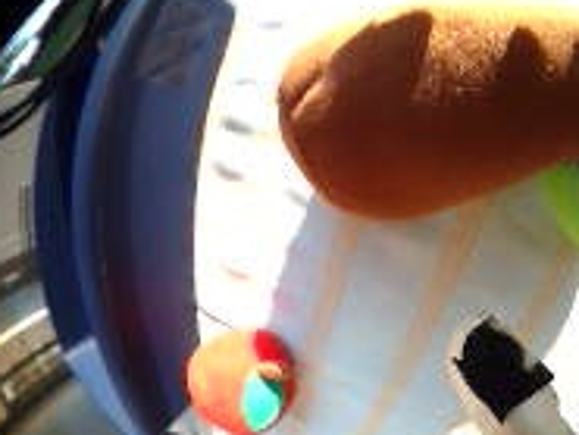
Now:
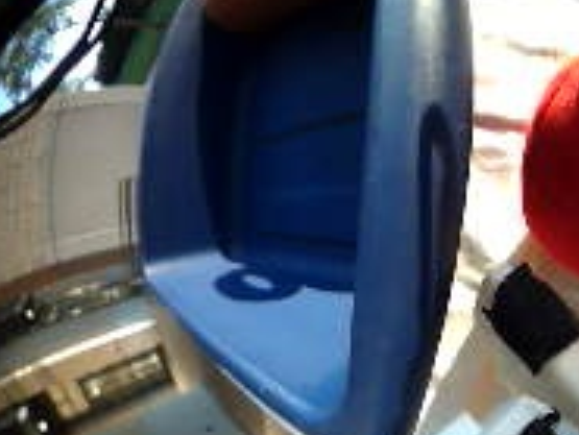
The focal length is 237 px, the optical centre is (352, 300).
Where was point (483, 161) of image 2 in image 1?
[207, 333]
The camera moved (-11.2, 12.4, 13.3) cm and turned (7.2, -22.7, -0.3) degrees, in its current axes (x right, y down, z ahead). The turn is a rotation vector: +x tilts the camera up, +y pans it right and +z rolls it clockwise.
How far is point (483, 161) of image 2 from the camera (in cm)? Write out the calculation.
In image 1: (207, 333)
Lens distortion: too large to triangulate
Depth ≈ 9.5 cm
